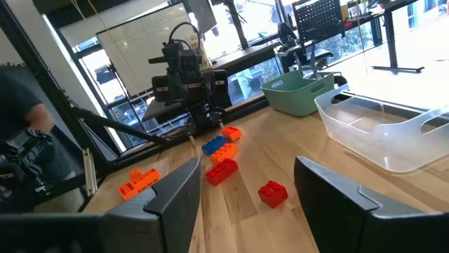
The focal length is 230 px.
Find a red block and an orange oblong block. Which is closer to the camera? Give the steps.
Red block: at (273, 195), depth: about 33.9 cm
Orange oblong block: at (226, 151), depth: about 53.4 cm
Depths: 33.9 < 53.4
Answer: red block
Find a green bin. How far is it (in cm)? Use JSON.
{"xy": [287, 99], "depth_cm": 58.3}
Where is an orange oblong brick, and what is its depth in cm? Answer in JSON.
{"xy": [231, 132], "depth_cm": 61.6}
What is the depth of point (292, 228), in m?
0.294
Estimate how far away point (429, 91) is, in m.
2.070
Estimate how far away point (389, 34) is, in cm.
308.3
